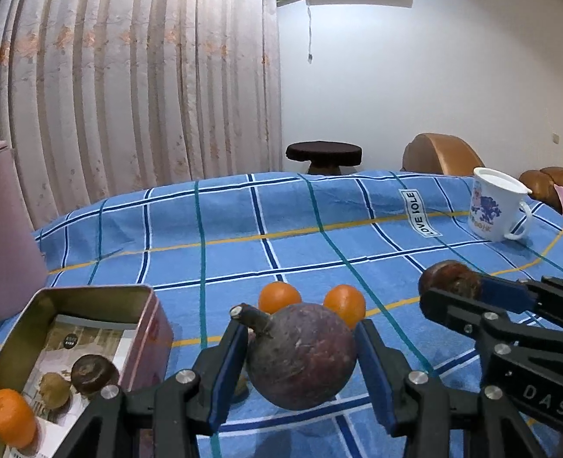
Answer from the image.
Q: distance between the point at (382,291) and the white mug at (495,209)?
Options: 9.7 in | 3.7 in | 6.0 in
9.7 in
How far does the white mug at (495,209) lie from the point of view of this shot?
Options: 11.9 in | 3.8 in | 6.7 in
11.9 in
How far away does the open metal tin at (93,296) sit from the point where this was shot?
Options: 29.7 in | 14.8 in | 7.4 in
7.4 in
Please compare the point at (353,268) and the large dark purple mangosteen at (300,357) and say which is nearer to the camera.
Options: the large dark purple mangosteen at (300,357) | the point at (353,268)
the large dark purple mangosteen at (300,357)
